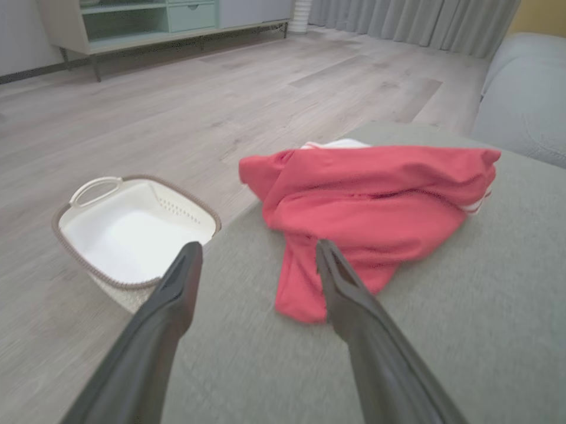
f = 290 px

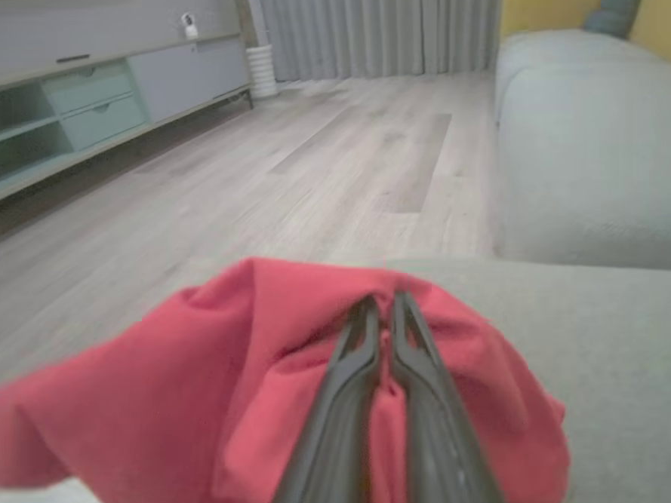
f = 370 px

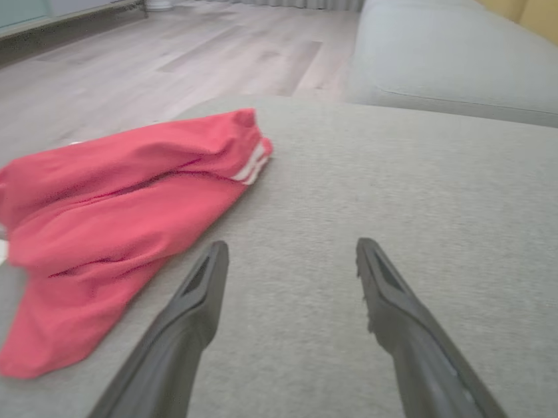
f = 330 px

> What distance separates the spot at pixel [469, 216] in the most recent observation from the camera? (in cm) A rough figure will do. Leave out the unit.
23
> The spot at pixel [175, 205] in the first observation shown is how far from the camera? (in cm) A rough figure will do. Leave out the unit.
61
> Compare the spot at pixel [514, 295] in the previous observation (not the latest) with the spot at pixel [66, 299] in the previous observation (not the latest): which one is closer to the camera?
spot at pixel [514, 295] in the previous observation (not the latest)
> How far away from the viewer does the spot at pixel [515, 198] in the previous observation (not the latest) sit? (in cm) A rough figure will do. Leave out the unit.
67
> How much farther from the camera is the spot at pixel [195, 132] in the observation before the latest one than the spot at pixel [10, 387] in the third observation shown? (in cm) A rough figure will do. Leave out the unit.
230
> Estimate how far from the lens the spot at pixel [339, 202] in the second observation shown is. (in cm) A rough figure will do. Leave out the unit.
133
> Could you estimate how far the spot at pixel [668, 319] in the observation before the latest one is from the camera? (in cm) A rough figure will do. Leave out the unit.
23
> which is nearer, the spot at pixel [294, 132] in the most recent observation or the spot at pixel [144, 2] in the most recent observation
spot at pixel [294, 132] in the most recent observation
